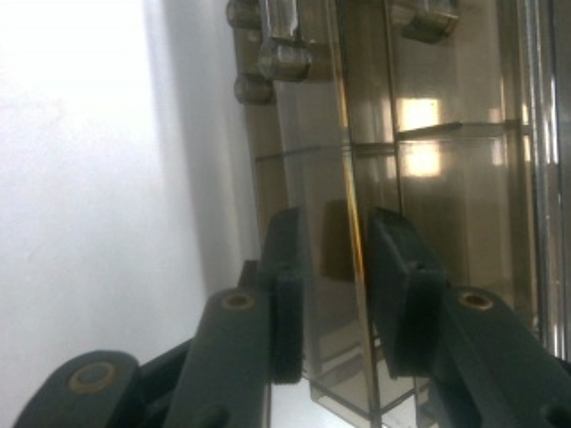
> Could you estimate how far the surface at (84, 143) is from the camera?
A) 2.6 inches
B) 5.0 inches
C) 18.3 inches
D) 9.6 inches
B)
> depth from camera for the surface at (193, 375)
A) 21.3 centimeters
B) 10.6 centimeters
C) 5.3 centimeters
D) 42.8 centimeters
C)
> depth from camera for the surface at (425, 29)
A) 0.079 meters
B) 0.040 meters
A)
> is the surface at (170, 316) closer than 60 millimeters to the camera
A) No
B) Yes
A)
